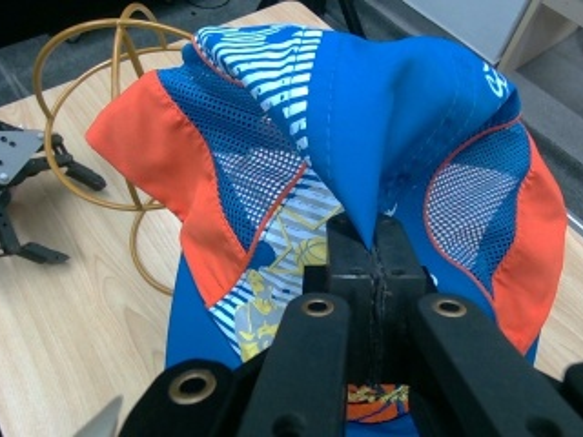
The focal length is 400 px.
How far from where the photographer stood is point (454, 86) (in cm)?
10.1

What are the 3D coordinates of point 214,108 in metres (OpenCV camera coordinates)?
(-0.023, -0.034, 0.124)

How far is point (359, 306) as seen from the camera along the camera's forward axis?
8.1 cm

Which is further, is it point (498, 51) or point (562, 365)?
point (498, 51)

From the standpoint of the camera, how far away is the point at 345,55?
10.4 cm

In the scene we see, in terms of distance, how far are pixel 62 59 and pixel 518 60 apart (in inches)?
67.26

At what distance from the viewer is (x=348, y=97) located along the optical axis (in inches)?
3.79

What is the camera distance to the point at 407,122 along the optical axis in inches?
4.12

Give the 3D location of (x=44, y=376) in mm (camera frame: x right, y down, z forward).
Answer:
(-223, 143, 380)

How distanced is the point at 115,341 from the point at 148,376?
0.049 metres

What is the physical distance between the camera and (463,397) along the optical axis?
2.04 inches

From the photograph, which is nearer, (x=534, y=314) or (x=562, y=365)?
(x=534, y=314)

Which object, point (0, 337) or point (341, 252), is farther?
point (0, 337)

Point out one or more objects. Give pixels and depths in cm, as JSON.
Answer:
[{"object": "blue fabric", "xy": [379, 137], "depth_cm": 9.6}]

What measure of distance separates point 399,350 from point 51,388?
397 millimetres

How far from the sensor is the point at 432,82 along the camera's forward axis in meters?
0.101

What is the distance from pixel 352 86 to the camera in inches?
3.85

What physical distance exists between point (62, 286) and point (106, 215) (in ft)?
0.289
